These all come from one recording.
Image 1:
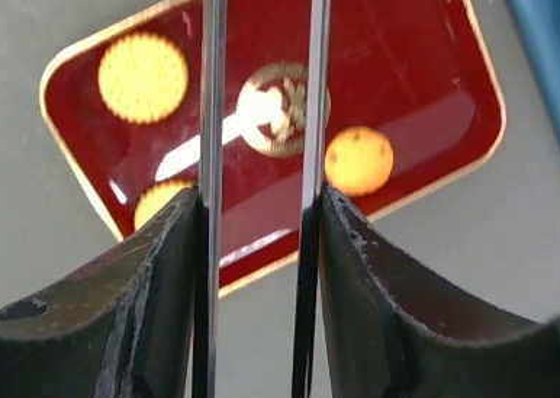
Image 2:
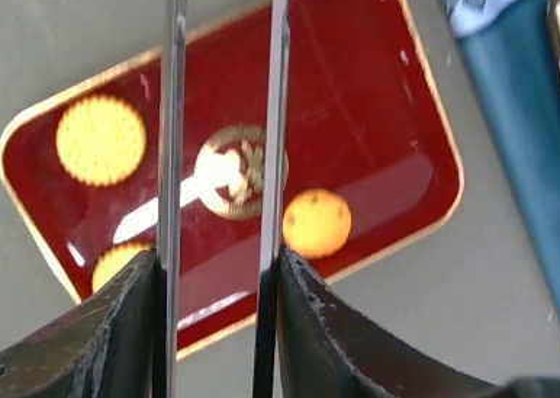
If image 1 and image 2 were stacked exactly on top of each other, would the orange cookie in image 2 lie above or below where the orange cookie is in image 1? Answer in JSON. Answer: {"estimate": "below"}
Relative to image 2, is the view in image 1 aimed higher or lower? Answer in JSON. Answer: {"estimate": "lower"}
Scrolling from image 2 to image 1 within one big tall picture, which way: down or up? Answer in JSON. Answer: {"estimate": "down"}
